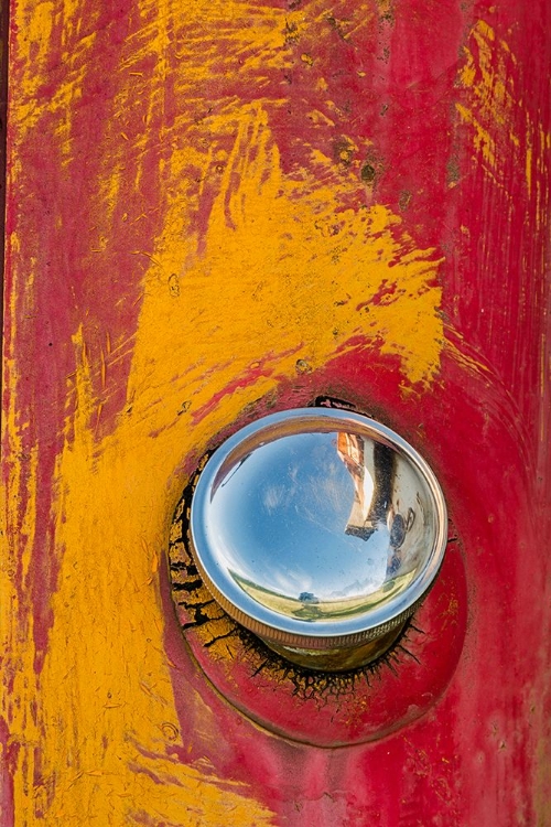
Prompt: distance from camera to the spot at (452, 147)? Use cm.
Response: 45.9cm

Prompt: depth from camera for the chrome gas cap near (320, 534)
Use cm.
Response: 38.1cm

Prompt: Please tell me the depth of the spot at (273, 398) as seen from the camera. Use cm.
Response: 44.4cm

